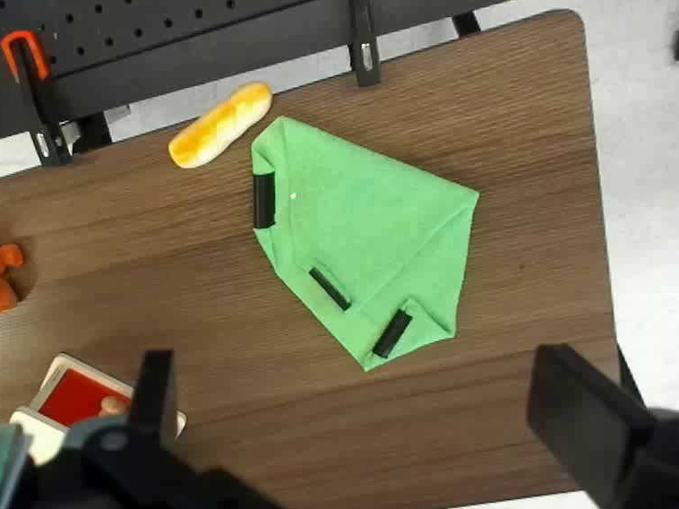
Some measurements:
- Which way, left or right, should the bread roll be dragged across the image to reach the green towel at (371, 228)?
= right
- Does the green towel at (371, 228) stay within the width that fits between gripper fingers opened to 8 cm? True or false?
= False
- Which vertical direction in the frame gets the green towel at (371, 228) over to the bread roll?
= up
